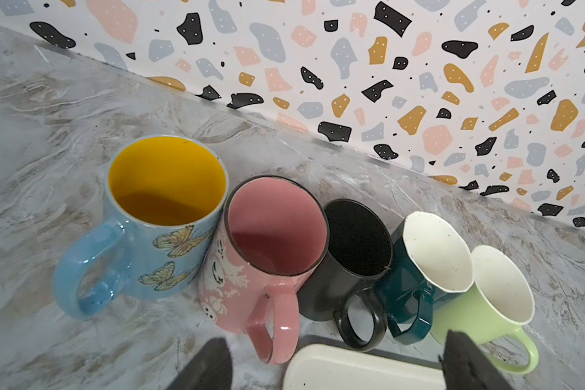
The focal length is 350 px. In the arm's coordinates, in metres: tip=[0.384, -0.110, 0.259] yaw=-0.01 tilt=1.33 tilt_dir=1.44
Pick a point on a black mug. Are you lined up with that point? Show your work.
Black mug: at (364, 226)
Where the gripper would land if lowered straight down: below the image
Error right in the image ≈ 0.112 m
Error up in the image ≈ 0.193 m
Image right, in the arm's axes = (cos(yaw), sin(yaw)) = (cos(-0.01), sin(-0.01)) = (1.000, -0.010)
Image up, in the arm's axes = (-sin(yaw), cos(yaw)) = (0.010, 1.000)
Move = error right · image right + error up · image up = 0.112 · (1.000, -0.010) + 0.193 · (0.010, 1.000) = (0.114, 0.192) m
New position = tip + move = (0.384, -0.110) + (0.114, 0.192) = (0.498, 0.082) m
Distance to move = √(0.114² + 0.192²) = 0.223 m
Lined up (within 0.02 m)? 0.223 ≥ 0.02, so no
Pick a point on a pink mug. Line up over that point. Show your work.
Pink mug: at (270, 241)
Where the gripper would land if lowered straight down: below the image
Error right in the image ≈ 0.023 m
Error up in the image ≈ 0.172 m
Image right, in the arm's axes = (cos(yaw), sin(yaw)) = (cos(-0.01), sin(-0.01)) = (1.000, -0.010)
Image up, in the arm's axes = (-sin(yaw), cos(yaw)) = (0.010, 1.000)
Move = error right · image right + error up · image up = 0.023 · (1.000, -0.010) + 0.172 · (0.010, 1.000) = (0.025, 0.172) m
New position = tip + move = (0.384, -0.110) + (0.025, 0.172) = (0.409, 0.062) m
Distance to move = √(0.025² + 0.172²) = 0.174 m
Lined up before moving (within 0.02 m)? 0.174 ≥ 0.02, so no
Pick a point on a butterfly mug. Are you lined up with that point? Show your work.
Butterfly mug: at (166, 181)
Where the gripper would land if lowered straight down: below the image
Error right in the image ≈ -0.082 m
Error up in the image ≈ 0.179 m
Image right, in the arm's axes = (cos(yaw), sin(yaw)) = (cos(-0.01), sin(-0.01)) = (1.000, -0.010)
Image up, in the arm's axes = (-sin(yaw), cos(yaw)) = (0.010, 1.000)
Move = error right · image right + error up · image up = -0.082 · (1.000, -0.010) + 0.179 · (0.010, 1.000) = (-0.080, 0.180) m
New position = tip + move = (0.384, -0.110) + (-0.080, 0.180) = (0.304, 0.070) m
Distance to move = √((-0.080)² + 0.180²) = 0.197 m
Lined up (within 0.02 m)? 0.197 ≥ 0.02, so no
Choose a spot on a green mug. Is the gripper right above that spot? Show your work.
Green mug: at (492, 311)
Where the gripper would land if lowered straight down: below the image
Error right in the image ≈ 0.241 m
Error up in the image ≈ 0.124 m
Image right, in the arm's axes = (cos(yaw), sin(yaw)) = (cos(-0.01), sin(-0.01)) = (1.000, -0.010)
Image up, in the arm's axes = (-sin(yaw), cos(yaw)) = (0.010, 1.000)
Move = error right · image right + error up · image up = 0.241 · (1.000, -0.010) + 0.124 · (0.010, 1.000) = (0.242, 0.122) m
New position = tip + move = (0.384, -0.110) + (0.242, 0.122) = (0.626, 0.012) m
Distance to move = √(0.242² + 0.122²) = 0.271 m
Lined up (within 0.02 m)? 0.271 ≥ 0.02, so no
